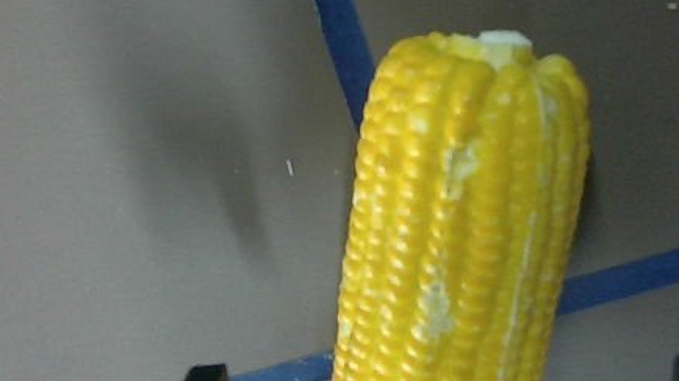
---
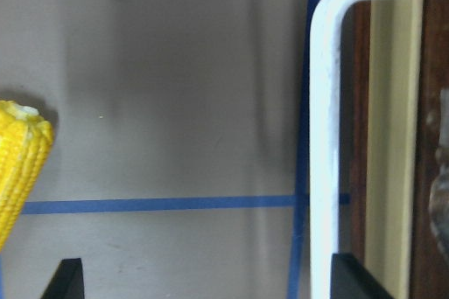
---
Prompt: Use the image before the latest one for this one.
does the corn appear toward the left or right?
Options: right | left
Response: right

